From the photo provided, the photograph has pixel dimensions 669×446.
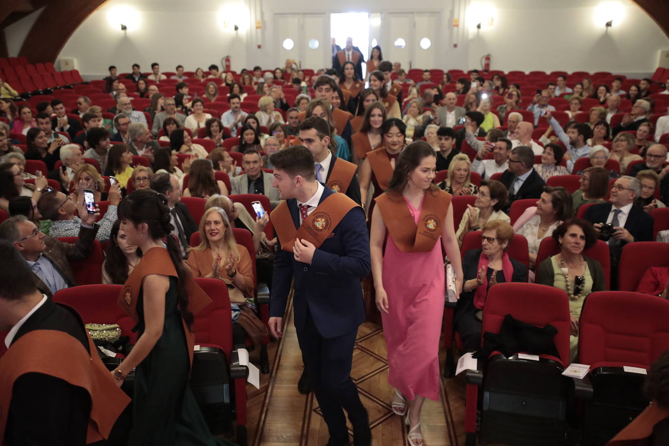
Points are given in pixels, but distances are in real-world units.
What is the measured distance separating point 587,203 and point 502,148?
1094mm

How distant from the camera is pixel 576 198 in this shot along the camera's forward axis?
427 centimetres

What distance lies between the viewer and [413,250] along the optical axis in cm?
250

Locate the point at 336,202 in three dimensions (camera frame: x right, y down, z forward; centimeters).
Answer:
(1, -9, 217)

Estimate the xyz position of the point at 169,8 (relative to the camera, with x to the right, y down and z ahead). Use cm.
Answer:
(-486, -631, 1504)

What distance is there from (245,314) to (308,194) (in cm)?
122

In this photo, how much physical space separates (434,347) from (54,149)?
4949 millimetres

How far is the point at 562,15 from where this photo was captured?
14688 mm

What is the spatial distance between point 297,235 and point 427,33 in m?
14.1

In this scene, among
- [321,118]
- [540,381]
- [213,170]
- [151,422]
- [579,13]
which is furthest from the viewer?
[579,13]

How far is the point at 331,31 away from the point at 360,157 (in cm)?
1185

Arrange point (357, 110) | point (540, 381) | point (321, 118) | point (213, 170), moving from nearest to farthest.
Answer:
1. point (540, 381)
2. point (321, 118)
3. point (213, 170)
4. point (357, 110)

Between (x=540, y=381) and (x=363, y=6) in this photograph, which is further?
(x=363, y=6)

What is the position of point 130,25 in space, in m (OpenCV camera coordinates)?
(-6.06, -5.86, 15.17)

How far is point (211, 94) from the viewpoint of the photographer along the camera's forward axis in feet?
30.5

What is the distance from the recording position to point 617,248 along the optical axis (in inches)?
146

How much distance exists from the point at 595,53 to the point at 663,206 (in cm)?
1250

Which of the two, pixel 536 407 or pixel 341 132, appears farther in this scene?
pixel 341 132

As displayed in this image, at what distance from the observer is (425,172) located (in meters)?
2.49

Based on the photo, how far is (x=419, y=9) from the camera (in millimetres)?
14586

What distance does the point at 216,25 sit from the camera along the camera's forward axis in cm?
1509

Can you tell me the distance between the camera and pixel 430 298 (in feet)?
8.32
